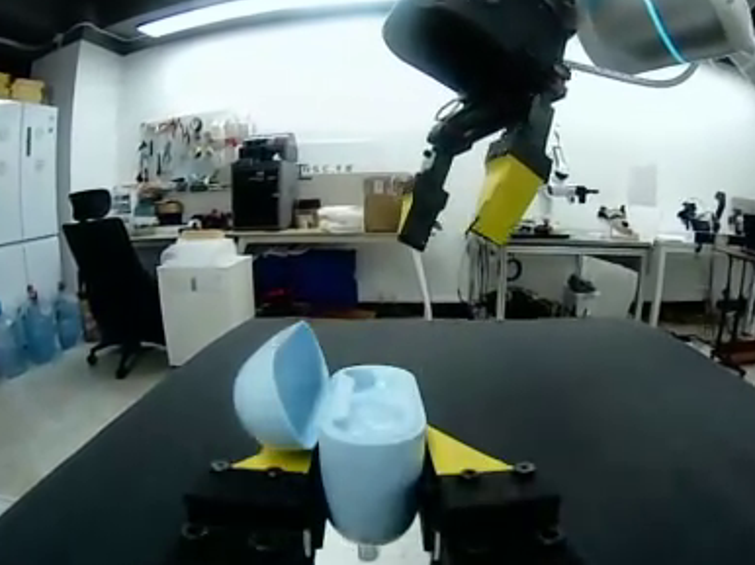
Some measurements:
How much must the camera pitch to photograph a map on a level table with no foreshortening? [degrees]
78

